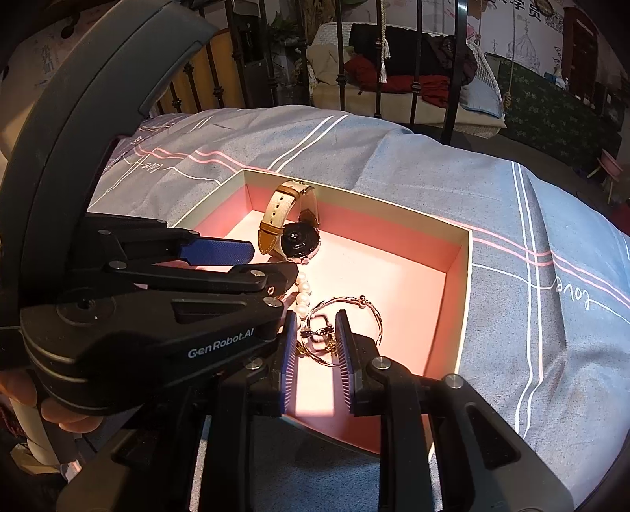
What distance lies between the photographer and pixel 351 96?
0.98 m

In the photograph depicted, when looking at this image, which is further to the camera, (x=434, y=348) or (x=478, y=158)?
(x=478, y=158)

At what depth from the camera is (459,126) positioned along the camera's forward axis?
0.94m

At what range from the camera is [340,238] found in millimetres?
207

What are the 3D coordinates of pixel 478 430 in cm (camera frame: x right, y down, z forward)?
(4.3, 4.6, 3.9)

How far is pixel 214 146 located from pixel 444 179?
0.32 meters

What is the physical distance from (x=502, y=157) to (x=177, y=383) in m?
1.95

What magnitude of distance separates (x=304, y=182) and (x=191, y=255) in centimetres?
10.1

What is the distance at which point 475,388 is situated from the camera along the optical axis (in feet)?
0.37

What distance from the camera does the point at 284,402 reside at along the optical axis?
61 mm

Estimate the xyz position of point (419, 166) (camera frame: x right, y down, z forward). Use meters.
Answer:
(0.130, -0.108, 0.264)

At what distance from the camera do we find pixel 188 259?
130mm

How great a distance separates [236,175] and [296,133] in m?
0.16

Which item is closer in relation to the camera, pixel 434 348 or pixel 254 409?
pixel 254 409

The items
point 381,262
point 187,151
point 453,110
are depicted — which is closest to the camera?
point 381,262

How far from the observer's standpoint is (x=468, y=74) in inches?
34.10

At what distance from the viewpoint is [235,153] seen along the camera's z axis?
11.63 inches

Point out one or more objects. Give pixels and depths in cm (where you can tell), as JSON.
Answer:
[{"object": "tan-strapped watch", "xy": [293, 236], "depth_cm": 19.7}, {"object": "thin metal bangle", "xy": [354, 305]}, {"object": "pearl bracelet", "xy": [303, 294]}, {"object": "pink-lined box", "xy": [457, 284], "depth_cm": 13.7}]
